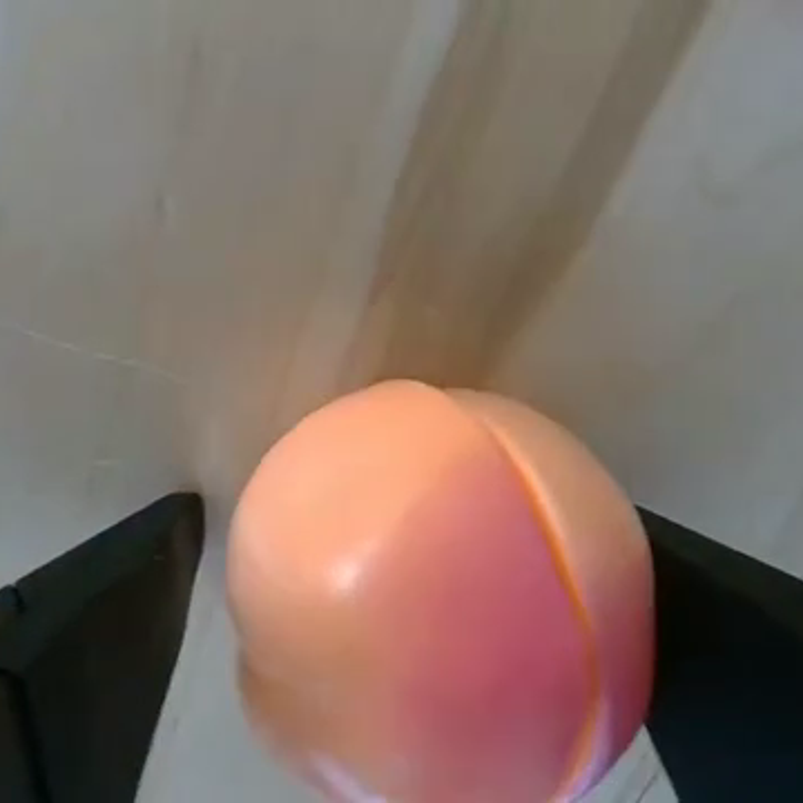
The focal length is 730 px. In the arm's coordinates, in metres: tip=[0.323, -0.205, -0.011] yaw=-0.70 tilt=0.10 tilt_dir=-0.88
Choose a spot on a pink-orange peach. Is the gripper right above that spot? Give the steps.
Pink-orange peach: pixel (444, 592)
Going straight down, the gripper lands at: (404, 533)
Offset right in the picture ≈ -0.003 m
Offset up in the picture ≈ 0.013 m (measured parallel to the ground, though from here the point appears below the landing spot)
Picture right, in the arm's axes = (cos(yaw), sin(yaw)) = (cos(-0.70), sin(-0.70)) = (0.765, -0.644)
Picture up, in the arm's axes = (-sin(yaw), cos(yaw)) = (0.644, 0.765)
Move = offset right × picture right + offset up × picture up = -0.003 × (0.765, -0.644) + 0.013 × (0.644, 0.765) = (0.006, 0.012) m
Target = tip + move = (0.323, -0.205) + (0.006, 0.012) = (0.329, -0.193) m
Distance to move = √(0.006² + 0.012²) = 0.013 m
Lined up (within 0.02 m)? 0.013 < 0.02, so yes
